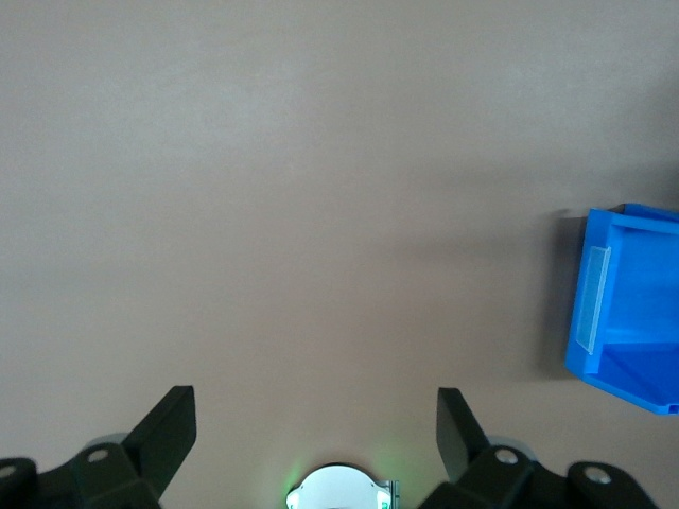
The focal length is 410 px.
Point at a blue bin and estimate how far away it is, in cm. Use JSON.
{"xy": [623, 341], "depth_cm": 63.2}
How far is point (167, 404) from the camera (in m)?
0.135
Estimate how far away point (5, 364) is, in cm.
69.9
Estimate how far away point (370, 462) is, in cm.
71.9
